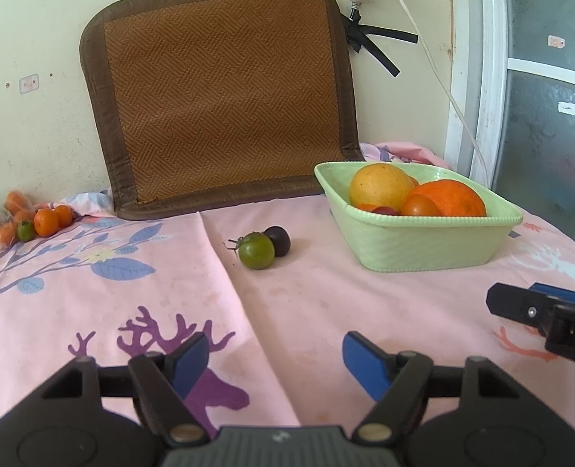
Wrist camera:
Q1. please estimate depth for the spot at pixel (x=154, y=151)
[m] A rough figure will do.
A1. I'd say 0.42 m.

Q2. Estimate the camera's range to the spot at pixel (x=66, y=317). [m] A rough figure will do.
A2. The camera is 0.19 m from the spot at pixel (x=66, y=317).

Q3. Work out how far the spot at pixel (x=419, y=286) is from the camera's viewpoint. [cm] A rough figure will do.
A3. 22 cm.

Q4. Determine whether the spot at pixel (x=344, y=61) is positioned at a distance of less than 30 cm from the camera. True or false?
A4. False.

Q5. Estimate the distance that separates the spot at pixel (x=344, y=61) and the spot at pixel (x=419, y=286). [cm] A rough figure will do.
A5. ~39 cm

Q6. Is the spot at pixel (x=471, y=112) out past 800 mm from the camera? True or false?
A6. False.

